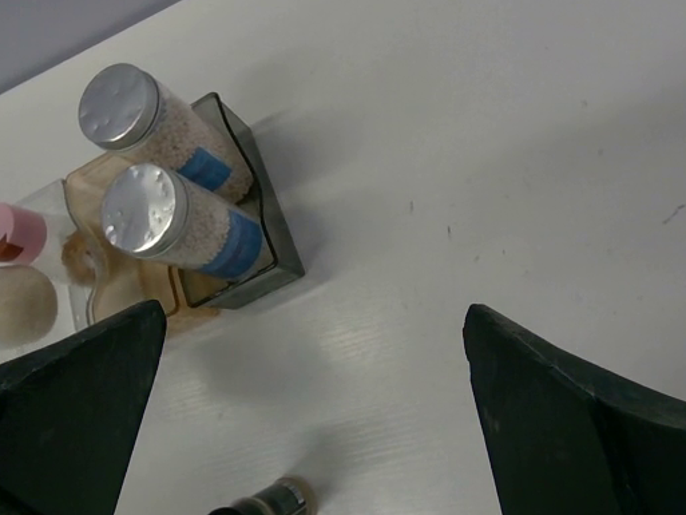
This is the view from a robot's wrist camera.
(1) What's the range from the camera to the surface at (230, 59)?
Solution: 49.9 cm
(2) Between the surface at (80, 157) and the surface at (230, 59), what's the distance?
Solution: 18.9 cm
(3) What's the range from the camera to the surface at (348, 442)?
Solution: 40.0 cm
